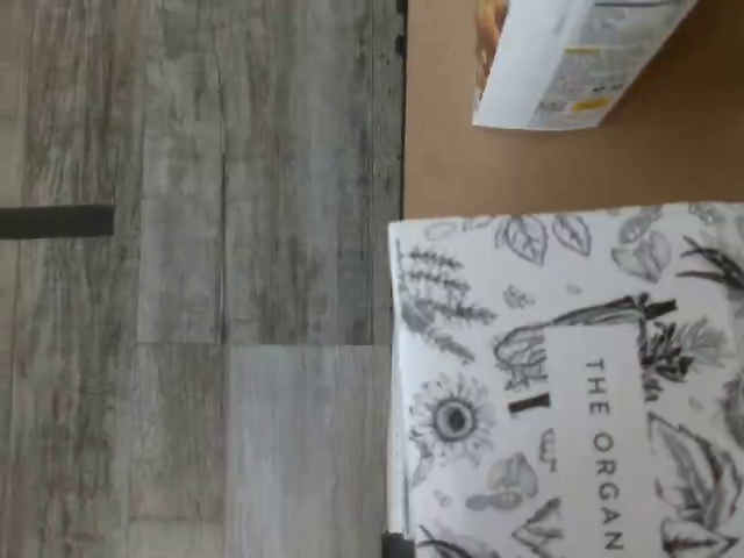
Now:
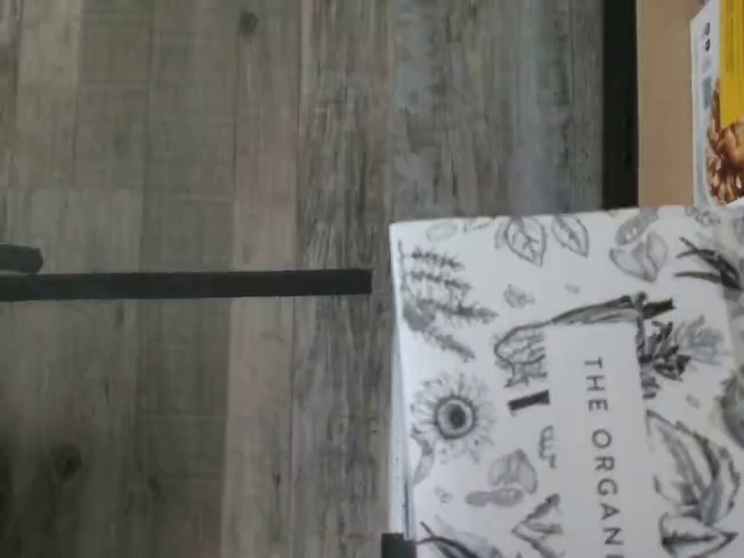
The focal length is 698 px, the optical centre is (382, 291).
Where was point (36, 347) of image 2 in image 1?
out of view
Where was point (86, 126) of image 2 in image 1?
out of view
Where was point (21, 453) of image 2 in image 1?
out of view
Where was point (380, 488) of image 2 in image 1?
[115, 478]
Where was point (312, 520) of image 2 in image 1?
[30, 516]
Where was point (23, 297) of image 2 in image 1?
out of view
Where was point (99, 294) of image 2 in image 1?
out of view
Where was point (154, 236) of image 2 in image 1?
out of view
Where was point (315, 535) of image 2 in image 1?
[34, 535]
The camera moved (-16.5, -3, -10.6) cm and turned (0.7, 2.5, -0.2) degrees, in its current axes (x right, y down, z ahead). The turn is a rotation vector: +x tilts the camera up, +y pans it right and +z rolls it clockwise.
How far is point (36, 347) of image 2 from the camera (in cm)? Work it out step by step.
Match in image 1: out of view, so can't triangulate
Estimated depth ~ 50.2 cm
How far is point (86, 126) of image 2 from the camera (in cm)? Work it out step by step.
Match in image 1: out of view, so can't triangulate
Estimated depth ~ 52.1 cm
